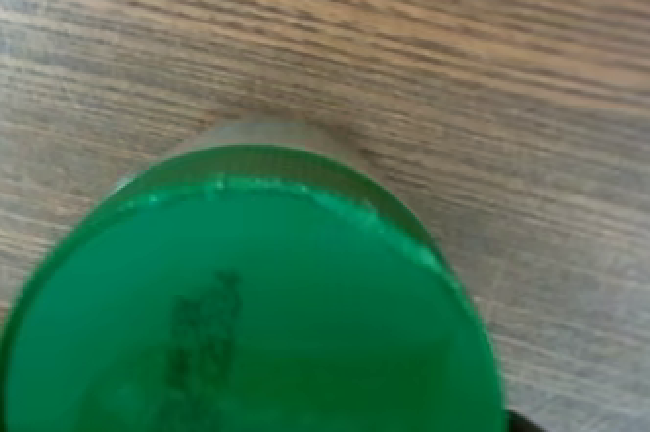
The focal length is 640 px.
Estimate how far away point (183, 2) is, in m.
0.151
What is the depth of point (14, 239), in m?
0.168
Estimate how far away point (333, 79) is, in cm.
15.2
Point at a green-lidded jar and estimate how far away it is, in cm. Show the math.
Position in the image: (249, 397)
Edges: (0, 341), (486, 341)
Apparent span = 486 - 0 = 486 px
Real span ~ 5.6 cm
Distance = focal length * real span / apparent span = 640 * 5.6 / 486 = 7.4 cm
